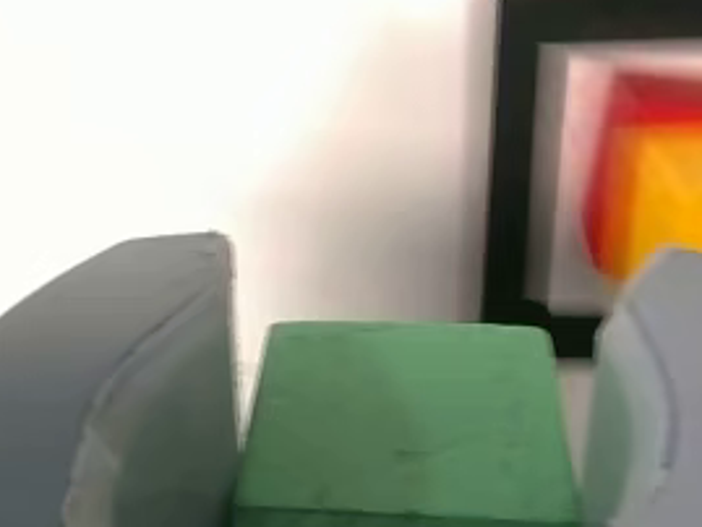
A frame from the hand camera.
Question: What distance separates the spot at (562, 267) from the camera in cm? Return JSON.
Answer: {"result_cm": 28.5}

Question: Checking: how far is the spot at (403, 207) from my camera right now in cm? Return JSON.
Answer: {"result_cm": 28.1}

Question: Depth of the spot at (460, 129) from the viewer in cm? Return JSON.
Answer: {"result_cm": 27.2}

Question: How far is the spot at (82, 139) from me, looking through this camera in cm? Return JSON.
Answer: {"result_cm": 28.0}

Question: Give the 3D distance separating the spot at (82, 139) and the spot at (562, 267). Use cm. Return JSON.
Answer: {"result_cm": 13.6}

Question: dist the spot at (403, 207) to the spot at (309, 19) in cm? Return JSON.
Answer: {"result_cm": 5.6}

